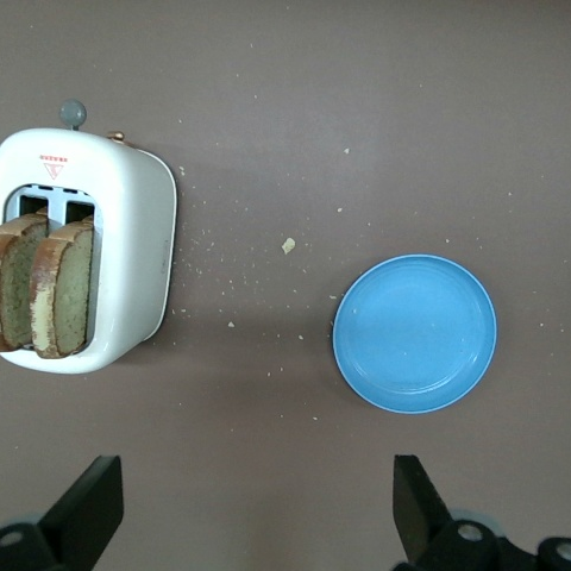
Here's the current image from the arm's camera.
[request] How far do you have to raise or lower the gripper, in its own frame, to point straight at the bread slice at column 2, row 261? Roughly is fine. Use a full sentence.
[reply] For the arm to point straight at the bread slice at column 2, row 261, its up/down shift in the gripper's own frame is 0.07 metres up.
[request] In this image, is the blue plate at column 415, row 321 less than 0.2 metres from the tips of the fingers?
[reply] no
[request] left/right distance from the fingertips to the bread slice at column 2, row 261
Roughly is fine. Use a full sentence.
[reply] The side offset from the fingertips to the bread slice at column 2, row 261 works out to 0.20 metres to the left.
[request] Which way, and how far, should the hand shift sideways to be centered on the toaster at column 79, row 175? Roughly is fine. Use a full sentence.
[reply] The side-to-side move that centers the gripper on the toaster at column 79, row 175 is 0.17 metres to the left.
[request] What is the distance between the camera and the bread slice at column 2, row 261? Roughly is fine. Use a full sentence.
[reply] The depth of the bread slice at column 2, row 261 is 0.34 metres.
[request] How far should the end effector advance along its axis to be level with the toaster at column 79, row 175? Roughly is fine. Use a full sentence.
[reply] The gripper's remaining advance to be level with the toaster at column 79, row 175 is 0.24 metres.
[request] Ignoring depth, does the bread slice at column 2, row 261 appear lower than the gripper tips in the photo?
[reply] No.
